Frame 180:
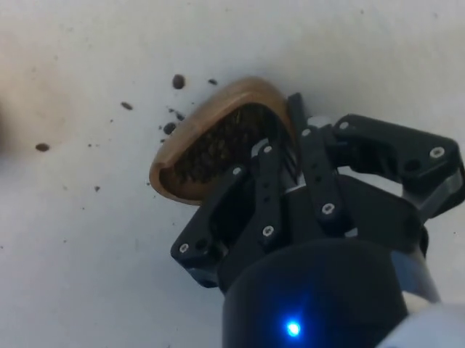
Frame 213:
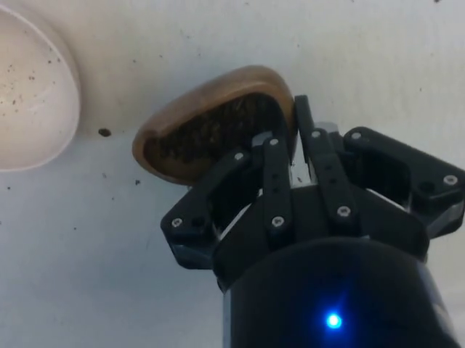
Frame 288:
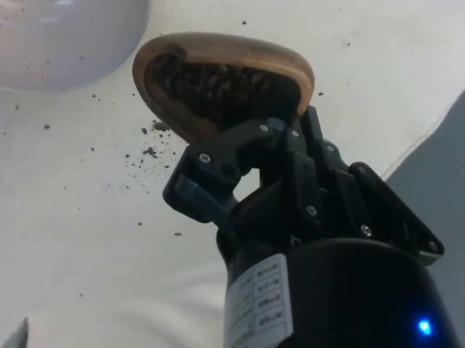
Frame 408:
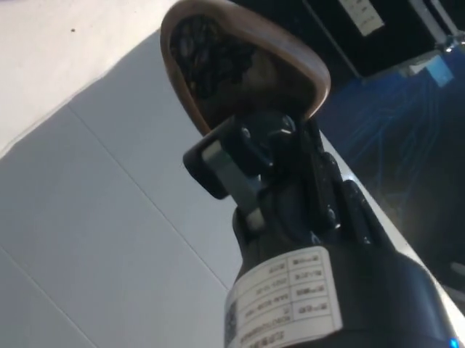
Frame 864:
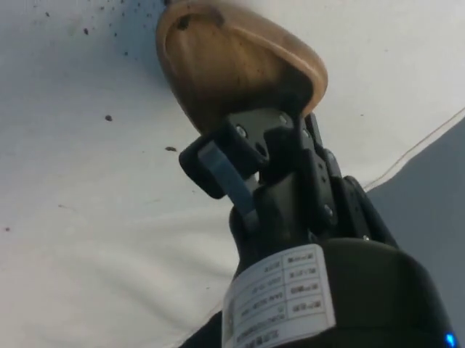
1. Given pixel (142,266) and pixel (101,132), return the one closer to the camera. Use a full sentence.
Of the two, pixel (142,266) and pixel (101,132), the one nearest the camera is pixel (101,132).
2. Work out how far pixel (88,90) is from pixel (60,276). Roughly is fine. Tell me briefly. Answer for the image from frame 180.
As the crow flies, pixel (88,90) to pixel (60,276) is 9 inches.
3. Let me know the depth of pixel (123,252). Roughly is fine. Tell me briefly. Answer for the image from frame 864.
The scene depth at pixel (123,252) is 18 inches.
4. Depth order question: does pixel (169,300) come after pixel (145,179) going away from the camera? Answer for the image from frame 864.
Yes
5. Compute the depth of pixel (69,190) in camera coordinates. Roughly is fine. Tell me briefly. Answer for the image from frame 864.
The picture puts pixel (69,190) at a depth of 13 inches.
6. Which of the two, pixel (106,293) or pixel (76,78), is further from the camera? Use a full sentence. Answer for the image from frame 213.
Out of pixel (106,293) and pixel (76,78), the one further from the camera is pixel (106,293).
